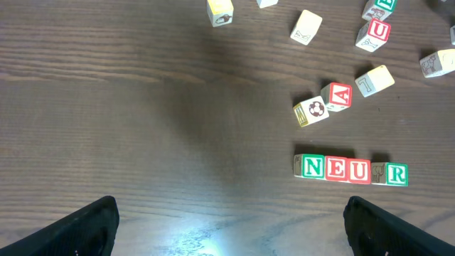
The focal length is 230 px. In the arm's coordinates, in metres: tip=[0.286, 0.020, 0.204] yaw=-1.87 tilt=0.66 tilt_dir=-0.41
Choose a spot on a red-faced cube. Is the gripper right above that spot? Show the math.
Red-faced cube: pixel (337, 92)
Spot straight below the gripper: (214, 185)
Offset right in the image: about 0.159 m
Offset up in the image: about 0.122 m
Image right, in the arm's axes = (cos(yaw), sin(yaw)) = (cos(-1.87), sin(-1.87)) = (-0.295, -0.956)
Image up, in the arm's axes = (-sin(yaw), cos(yaw)) = (0.956, -0.295)
Move = offset right * image right + offset up * image up = 0.159 * (-0.295, -0.956) + 0.122 * (0.956, -0.295) = (0.070, -0.188) m
New position = tip + move = (0.286, 0.020) + (0.070, -0.188) = (0.356, -0.168) m
Length of the move = sqrt(0.070^2 + (-0.188)^2) = 0.201 m
Lined up (within 0.02 m)? 0.201 >= 0.02, so no
